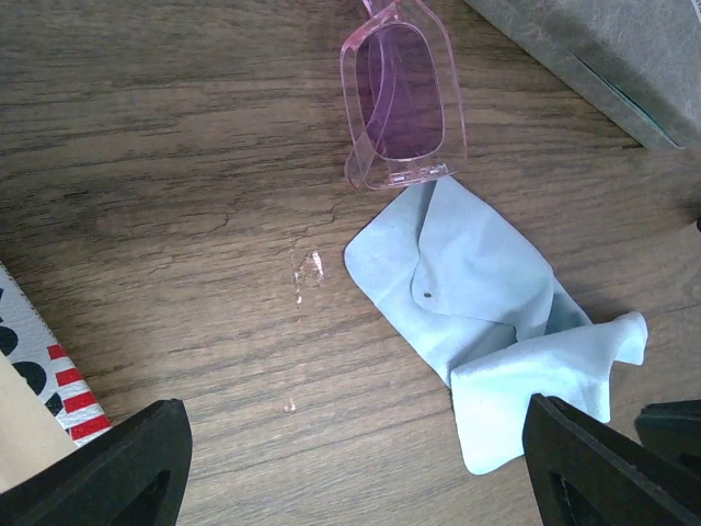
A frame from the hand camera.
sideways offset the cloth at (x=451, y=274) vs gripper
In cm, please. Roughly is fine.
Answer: right: 5 cm
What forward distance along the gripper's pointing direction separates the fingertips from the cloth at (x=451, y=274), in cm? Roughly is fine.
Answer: approx. 11 cm
